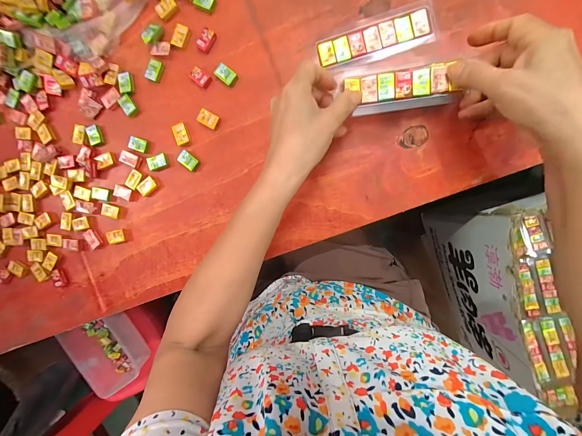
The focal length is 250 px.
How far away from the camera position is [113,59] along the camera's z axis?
327mm

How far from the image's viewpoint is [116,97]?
326 millimetres

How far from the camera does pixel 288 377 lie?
209 millimetres

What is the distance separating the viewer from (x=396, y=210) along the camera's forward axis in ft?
0.98

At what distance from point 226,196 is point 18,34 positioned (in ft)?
1.08

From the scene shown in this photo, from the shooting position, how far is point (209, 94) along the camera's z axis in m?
0.32

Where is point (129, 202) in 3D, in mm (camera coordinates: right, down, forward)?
(-218, -22, 339)

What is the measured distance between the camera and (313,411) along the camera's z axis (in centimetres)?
18.6

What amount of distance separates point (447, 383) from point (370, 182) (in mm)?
202

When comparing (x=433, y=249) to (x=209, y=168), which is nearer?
(x=209, y=168)

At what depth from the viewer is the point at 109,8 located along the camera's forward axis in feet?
1.05

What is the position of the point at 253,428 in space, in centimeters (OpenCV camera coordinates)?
(-2.7, 14.8, 17.7)

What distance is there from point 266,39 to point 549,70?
27.3 centimetres

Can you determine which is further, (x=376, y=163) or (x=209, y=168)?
(x=209, y=168)

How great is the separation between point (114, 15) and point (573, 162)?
1.684 feet

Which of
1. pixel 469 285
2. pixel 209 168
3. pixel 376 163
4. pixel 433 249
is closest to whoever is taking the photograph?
pixel 376 163

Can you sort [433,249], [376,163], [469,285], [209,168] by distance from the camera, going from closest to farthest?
[376,163], [209,168], [469,285], [433,249]

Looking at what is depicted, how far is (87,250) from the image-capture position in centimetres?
34.9

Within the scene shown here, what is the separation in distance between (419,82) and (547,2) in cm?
16.4

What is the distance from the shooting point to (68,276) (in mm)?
353

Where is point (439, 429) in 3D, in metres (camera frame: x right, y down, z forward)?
(0.095, 0.135, 0.160)

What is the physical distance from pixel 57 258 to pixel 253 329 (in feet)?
0.95

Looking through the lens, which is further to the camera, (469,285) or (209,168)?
(469,285)
